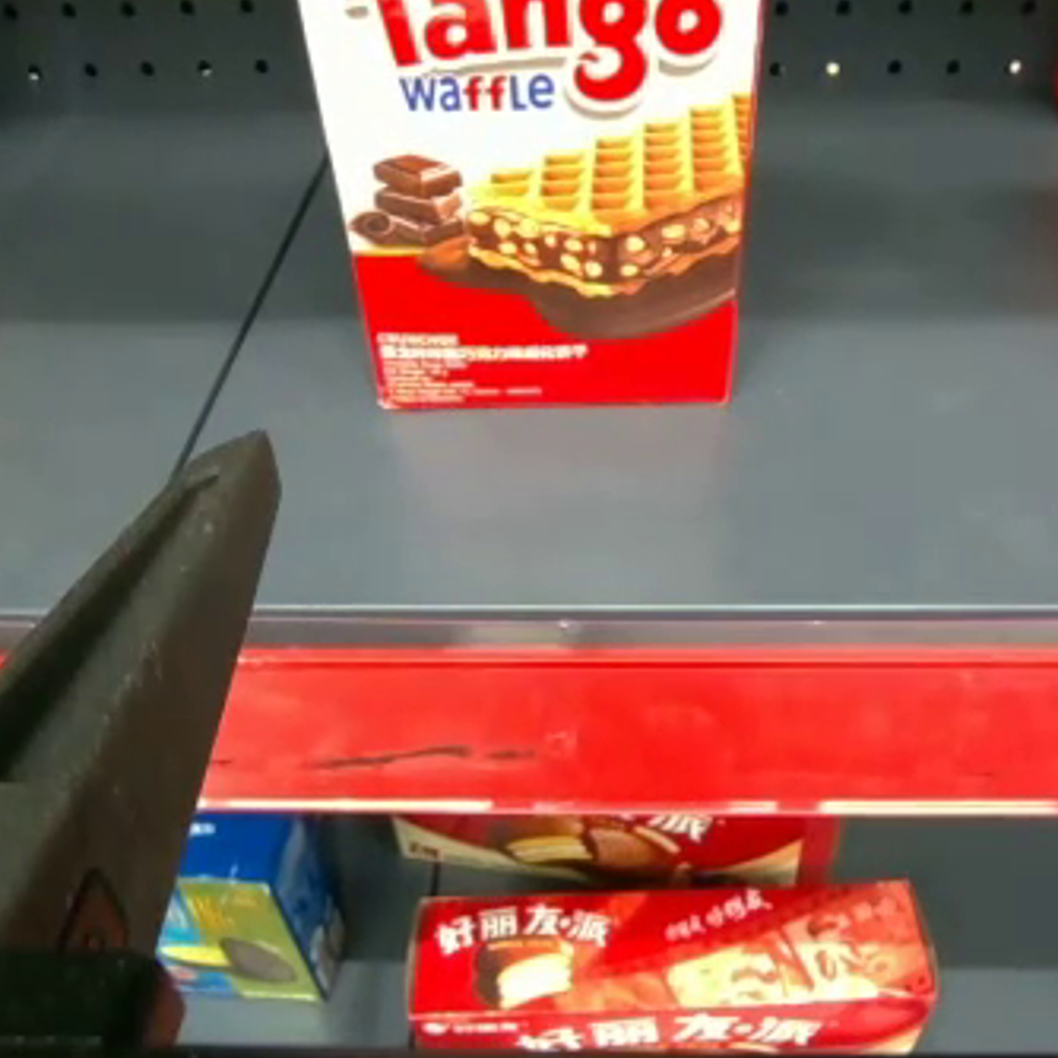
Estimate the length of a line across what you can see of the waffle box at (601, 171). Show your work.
Actual size ≈ 10.1 cm
Endpoints: (334, 171), (749, 171)
Size in pixels = 749 - 334 = 415 px
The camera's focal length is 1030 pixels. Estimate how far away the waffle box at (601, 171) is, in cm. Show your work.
Distance = focal length · actual size / size in pixels = 1030 · 10.1 / 415 = 25.1 cm
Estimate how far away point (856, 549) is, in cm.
24.9
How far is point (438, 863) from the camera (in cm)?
58.6
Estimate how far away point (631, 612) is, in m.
0.235
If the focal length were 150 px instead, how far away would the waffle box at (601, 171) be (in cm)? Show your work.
Distance = focal length · actual size / size in pixels = 150 · 10.1 / 415 = 3.7 cm
